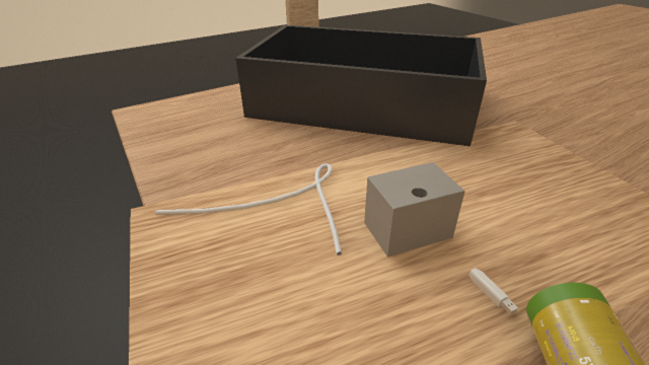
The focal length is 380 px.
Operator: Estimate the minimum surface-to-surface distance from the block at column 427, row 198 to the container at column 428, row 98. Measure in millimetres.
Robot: 170mm
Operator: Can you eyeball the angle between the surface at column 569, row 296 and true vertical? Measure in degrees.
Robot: 69°
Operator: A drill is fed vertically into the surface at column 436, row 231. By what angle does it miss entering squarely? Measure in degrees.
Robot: 90°
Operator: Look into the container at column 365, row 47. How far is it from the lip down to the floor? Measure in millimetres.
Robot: 98mm
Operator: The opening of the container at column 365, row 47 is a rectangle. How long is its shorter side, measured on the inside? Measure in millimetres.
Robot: 207mm
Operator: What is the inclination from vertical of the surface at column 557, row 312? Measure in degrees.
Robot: 43°
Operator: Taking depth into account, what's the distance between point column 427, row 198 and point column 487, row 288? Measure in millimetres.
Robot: 101mm
